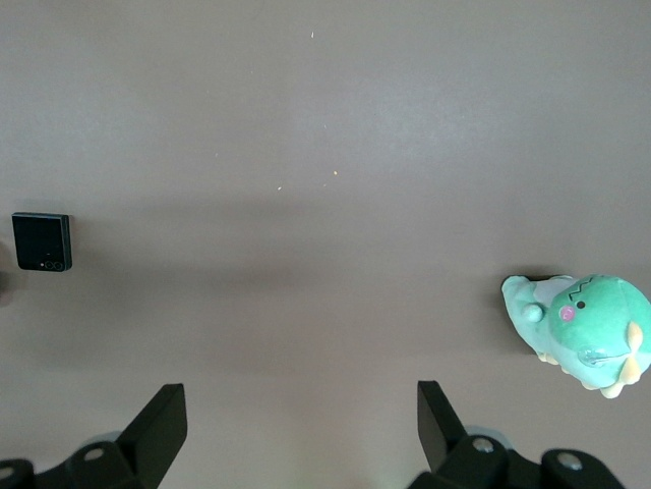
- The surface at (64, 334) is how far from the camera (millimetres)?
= 608
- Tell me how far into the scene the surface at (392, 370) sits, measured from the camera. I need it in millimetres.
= 606
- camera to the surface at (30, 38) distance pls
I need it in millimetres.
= 516
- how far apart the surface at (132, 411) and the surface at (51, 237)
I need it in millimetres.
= 300
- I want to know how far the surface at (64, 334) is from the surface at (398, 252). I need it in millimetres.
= 529
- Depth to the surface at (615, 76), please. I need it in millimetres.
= 507
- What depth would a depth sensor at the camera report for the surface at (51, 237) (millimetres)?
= 557
